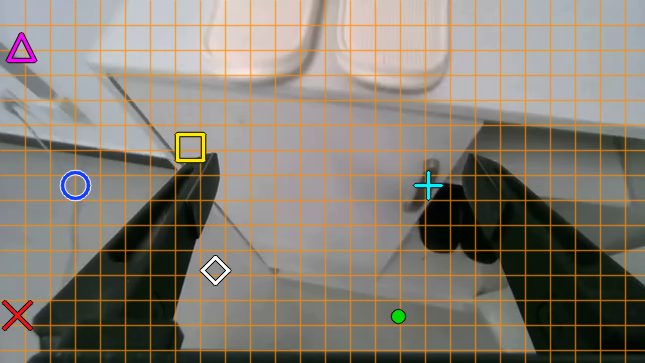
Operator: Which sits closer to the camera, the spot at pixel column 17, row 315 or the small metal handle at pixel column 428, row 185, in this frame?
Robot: small metal handle at pixel column 428, row 185
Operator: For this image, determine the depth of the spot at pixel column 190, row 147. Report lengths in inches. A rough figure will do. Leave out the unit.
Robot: 13
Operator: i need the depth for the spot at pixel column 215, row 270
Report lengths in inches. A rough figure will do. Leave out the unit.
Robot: 42
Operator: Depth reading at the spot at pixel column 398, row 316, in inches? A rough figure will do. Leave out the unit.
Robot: 39
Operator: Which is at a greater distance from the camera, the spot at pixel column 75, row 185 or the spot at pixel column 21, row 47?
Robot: spot at pixel column 75, row 185
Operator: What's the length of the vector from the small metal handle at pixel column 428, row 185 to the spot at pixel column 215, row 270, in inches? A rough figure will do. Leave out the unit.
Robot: 36
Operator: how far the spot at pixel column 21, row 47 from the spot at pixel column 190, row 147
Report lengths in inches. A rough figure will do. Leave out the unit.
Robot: 30
